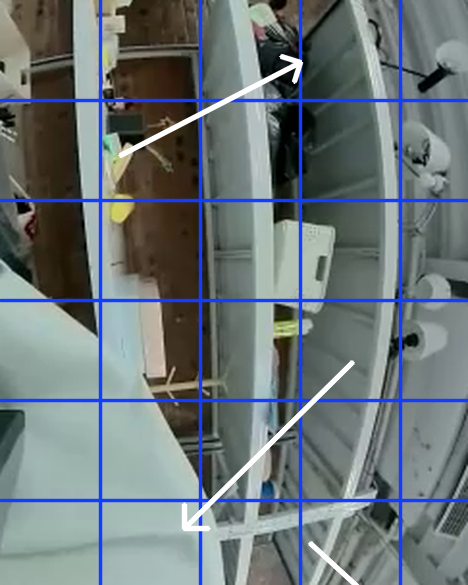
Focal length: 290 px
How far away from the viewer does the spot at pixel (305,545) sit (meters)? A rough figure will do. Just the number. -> 1.3
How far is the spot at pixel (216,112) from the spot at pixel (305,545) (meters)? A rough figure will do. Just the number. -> 2.1
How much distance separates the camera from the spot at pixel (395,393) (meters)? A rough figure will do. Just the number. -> 1.7
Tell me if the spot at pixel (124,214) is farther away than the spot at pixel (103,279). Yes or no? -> yes
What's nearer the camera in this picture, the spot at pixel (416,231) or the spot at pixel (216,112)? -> spot at pixel (216,112)
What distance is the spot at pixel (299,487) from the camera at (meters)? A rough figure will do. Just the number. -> 1.4
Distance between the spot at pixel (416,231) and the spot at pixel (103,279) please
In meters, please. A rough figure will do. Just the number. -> 1.6
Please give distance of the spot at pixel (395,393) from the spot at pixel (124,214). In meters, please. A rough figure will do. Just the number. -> 1.8
